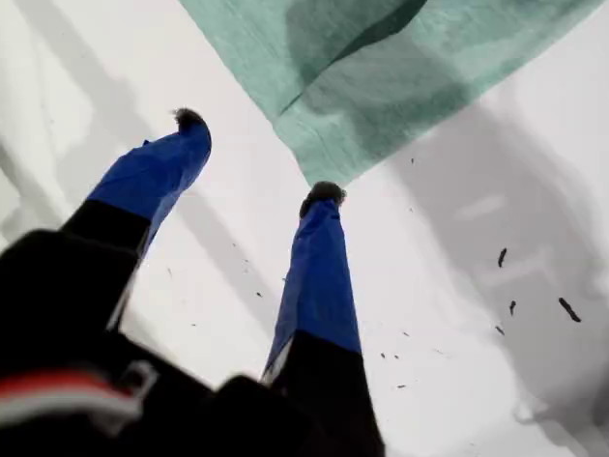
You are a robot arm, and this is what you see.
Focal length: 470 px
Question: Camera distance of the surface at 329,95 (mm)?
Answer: 238 mm.

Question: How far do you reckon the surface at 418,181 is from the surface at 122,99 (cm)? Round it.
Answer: 19 cm.

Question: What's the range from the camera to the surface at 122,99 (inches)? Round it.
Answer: 12 in.

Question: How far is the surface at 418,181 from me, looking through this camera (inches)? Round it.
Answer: 10 in.

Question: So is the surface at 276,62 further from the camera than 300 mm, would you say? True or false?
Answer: False.

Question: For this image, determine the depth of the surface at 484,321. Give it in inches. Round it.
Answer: 11 in.

